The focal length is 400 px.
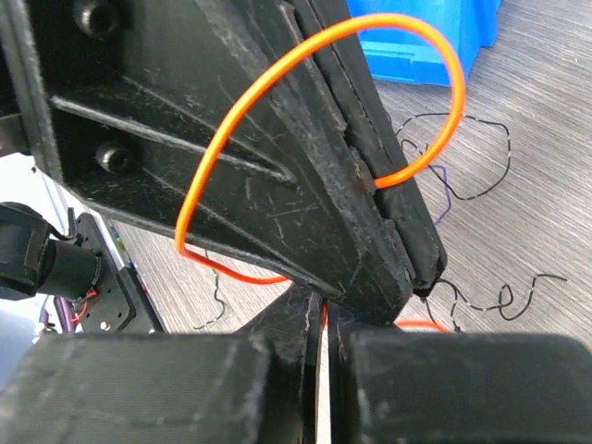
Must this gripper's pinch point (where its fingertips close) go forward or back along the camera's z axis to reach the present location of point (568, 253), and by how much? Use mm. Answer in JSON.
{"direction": "forward", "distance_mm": 111}

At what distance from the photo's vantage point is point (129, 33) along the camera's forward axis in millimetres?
80

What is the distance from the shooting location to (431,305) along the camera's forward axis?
0.299m

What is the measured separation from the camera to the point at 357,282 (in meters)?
0.082

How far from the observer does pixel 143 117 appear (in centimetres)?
8.0

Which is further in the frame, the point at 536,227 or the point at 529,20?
the point at 529,20

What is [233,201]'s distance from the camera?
8.8 centimetres

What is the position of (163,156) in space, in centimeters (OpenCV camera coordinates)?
(-2.9, -1.5, 9.2)

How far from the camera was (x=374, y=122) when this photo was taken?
0.074 m

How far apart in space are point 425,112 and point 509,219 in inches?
5.02

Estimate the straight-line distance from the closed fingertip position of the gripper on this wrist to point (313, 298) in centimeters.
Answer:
4.7

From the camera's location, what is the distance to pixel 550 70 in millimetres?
308

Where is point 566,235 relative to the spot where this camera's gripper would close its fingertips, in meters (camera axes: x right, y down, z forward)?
(0.180, -0.008, 0.115)

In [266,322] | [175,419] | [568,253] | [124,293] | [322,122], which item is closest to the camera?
[175,419]

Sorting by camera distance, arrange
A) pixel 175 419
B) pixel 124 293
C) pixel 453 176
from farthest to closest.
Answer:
pixel 124 293 → pixel 453 176 → pixel 175 419

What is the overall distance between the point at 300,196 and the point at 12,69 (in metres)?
0.060

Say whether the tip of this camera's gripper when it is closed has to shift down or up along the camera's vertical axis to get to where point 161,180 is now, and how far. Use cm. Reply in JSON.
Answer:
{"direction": "up", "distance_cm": 2.7}

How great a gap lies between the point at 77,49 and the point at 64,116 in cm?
1.3

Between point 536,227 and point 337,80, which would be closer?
point 337,80

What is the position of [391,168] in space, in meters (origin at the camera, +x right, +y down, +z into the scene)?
(0.018, -0.010, 0.075)

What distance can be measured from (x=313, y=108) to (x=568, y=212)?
0.918 ft

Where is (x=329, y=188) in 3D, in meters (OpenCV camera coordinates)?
(0.006, -0.006, 0.070)

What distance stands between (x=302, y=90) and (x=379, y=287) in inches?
1.59

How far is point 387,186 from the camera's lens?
7.4cm

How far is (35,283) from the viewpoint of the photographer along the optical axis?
1.445ft

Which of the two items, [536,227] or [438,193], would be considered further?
[438,193]

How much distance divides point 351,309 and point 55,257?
46.8 cm
